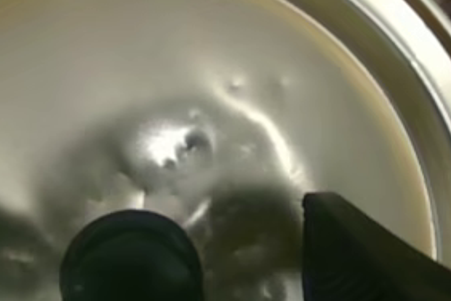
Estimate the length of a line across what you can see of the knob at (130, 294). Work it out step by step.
Actual size ≈ 2.3 cm
Opposite edges: (62, 299), (204, 290)
Apparent size = √((204 - 62)² + (299 - 290)²) = 142 px
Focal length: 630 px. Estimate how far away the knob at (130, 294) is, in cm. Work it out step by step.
Distance from the camera = focal length · actual size / apparent size = 630 · 2.3 / 142 = 10.2 cm
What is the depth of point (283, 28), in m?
0.138
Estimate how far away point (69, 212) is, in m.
0.124
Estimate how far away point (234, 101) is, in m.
0.132
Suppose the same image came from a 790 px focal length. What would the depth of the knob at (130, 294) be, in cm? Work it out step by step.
Distance from the camera = focal length · actual size / apparent size = 790 · 2.3 / 142 = 12.8 cm
